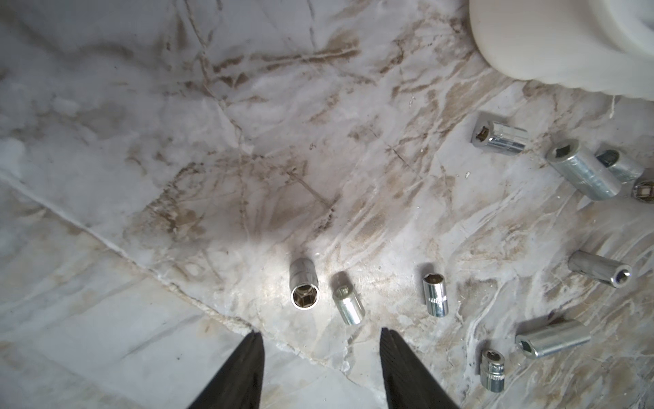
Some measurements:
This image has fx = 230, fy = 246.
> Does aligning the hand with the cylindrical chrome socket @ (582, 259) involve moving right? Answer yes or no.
Yes.
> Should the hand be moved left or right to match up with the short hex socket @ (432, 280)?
Right.
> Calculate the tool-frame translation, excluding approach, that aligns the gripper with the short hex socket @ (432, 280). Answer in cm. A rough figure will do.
Right by 8 cm and down by 2 cm.
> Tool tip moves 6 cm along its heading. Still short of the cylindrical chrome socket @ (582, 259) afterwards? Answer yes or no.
Yes.
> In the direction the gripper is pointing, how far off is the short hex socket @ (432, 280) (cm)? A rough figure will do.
6 cm.
